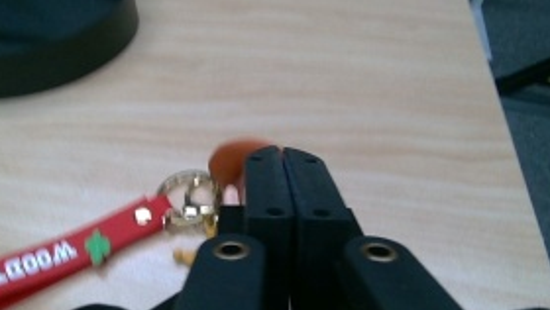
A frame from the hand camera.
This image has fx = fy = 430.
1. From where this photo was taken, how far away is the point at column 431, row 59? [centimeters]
About 27.8 centimeters from the camera.
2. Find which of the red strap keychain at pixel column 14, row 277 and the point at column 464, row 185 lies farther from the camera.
I'd go with the point at column 464, row 185.
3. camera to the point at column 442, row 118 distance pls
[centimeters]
The depth is 23.9 centimeters.
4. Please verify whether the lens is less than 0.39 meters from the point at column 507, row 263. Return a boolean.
true
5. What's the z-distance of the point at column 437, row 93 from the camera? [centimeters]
Somewhere near 25.4 centimeters.
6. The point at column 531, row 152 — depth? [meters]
The point at column 531, row 152 sits about 1.113 meters away.
